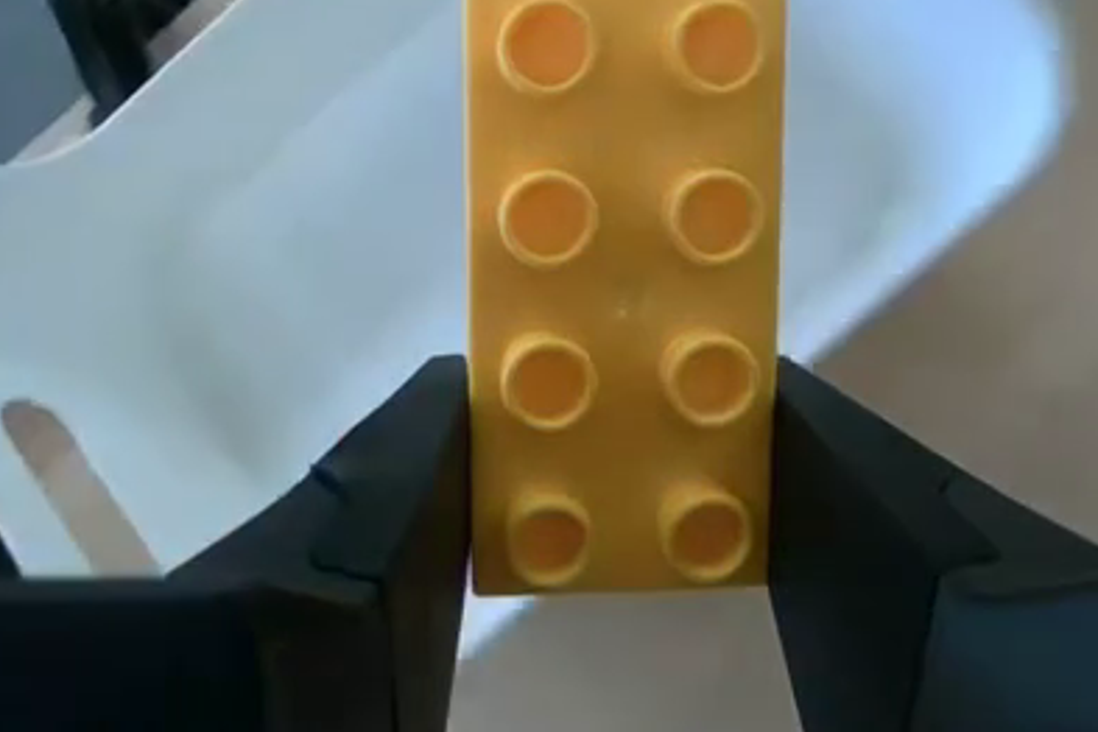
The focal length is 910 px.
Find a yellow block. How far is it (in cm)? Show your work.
Position in the image: (624, 60)
Endpoints: (470, 282), (775, 282)
Size in pixels = 775 - 470 = 305 px
True size ≈ 3.0 cm
Distance from the camera = focal length · true size / size in pixels = 910 · 3.0 / 305 = 9.0 cm
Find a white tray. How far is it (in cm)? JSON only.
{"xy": [191, 280], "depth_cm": 25.1}
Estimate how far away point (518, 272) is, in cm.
9.1
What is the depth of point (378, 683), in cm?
6.2
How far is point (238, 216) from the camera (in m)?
0.251
